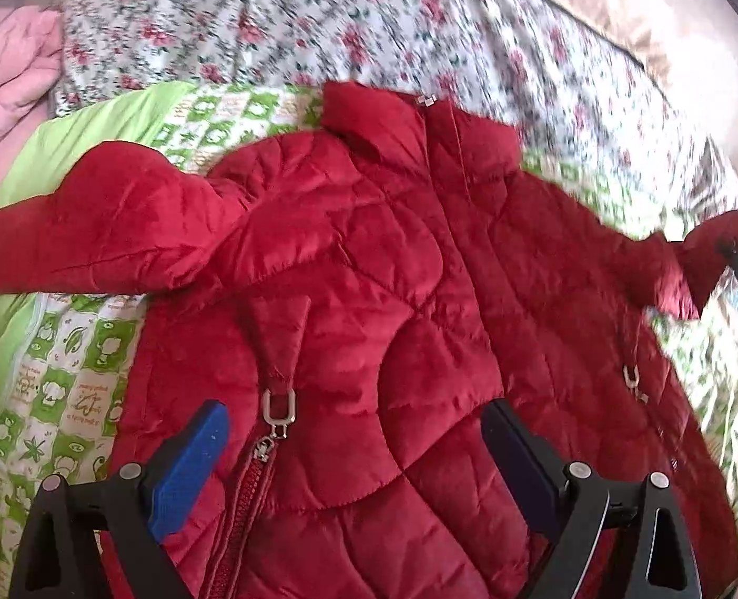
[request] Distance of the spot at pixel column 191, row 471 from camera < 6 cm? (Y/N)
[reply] N
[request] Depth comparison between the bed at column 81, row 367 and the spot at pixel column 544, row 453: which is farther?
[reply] bed at column 81, row 367
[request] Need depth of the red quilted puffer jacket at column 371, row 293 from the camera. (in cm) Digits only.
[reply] 21.3
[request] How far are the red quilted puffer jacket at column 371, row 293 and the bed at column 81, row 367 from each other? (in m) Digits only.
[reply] 0.225
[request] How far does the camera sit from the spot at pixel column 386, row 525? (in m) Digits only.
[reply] 0.132
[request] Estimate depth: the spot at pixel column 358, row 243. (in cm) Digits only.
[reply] 24.2
